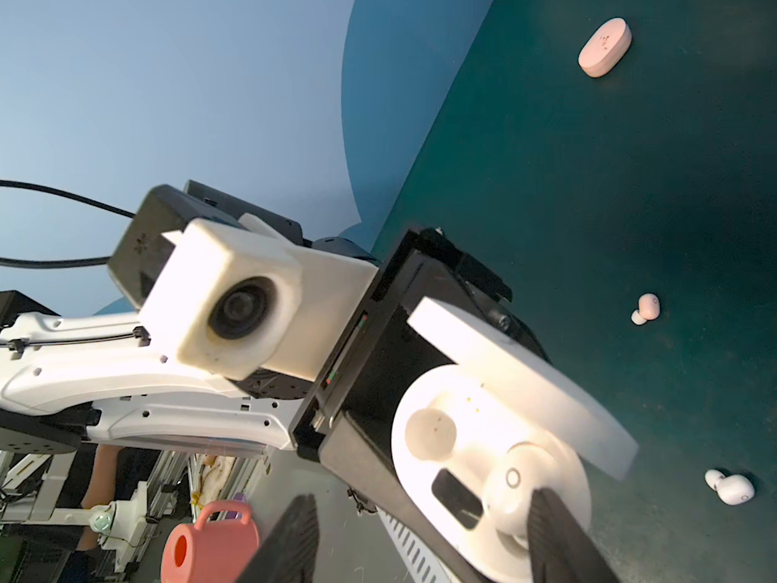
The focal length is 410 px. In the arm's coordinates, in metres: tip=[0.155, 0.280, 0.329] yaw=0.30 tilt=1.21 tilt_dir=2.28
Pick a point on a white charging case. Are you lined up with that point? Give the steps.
White charging case: at (460, 414)
Where the gripper would land, going straight down: (469, 516)
Offset right in the picture ≈ 0.000 m
Offset up in the picture ≈ 0.024 m
Picture right, in the arm's axes = (cos(yaw), sin(yaw)) = (cos(0.30), sin(0.30)) = (0.955, 0.296)
Picture up, in the arm's axes = (-sin(yaw), cos(yaw)) = (-0.296, 0.955)
Move = offset right × picture right + offset up × picture up = 0.000 × (0.955, 0.296) + 0.024 × (-0.296, 0.955) = (-0.007, 0.023) m
Goal = tip + move = (0.155, 0.280) + (-0.007, 0.023) = (0.148, 0.303) m
Distance to move = √((-0.007)² + 0.023²) = 0.024 m
Lined up (within 0.02 m)? 0.024 ≥ 0.02, so no
